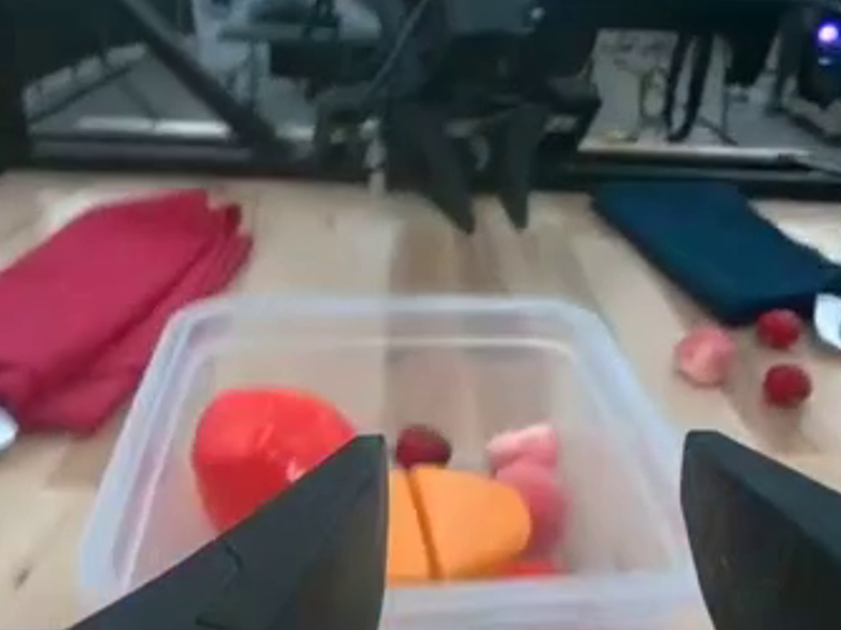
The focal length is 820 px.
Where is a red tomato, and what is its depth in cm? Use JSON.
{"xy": [269, 432], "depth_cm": 27.2}
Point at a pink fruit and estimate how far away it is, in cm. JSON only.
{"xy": [704, 352], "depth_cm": 42.2}
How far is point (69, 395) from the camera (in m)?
0.371
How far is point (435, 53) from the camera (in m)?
0.480
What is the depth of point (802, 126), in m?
4.083
